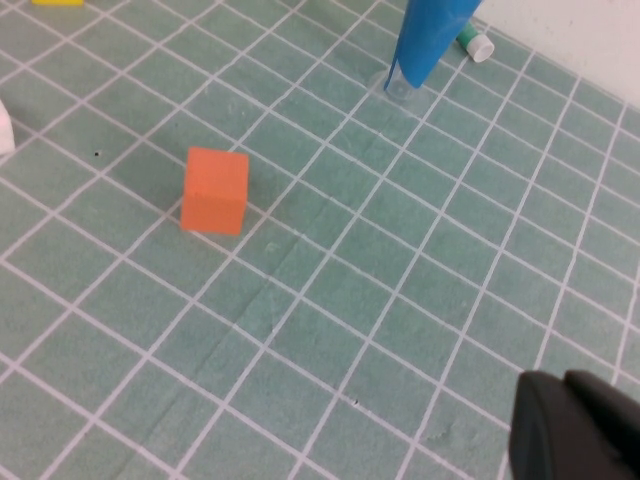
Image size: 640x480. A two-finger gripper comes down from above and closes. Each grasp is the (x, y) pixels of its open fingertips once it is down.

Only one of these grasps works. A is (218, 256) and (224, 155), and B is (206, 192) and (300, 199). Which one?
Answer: A

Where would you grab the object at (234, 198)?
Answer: [[164, 195], [257, 207]]

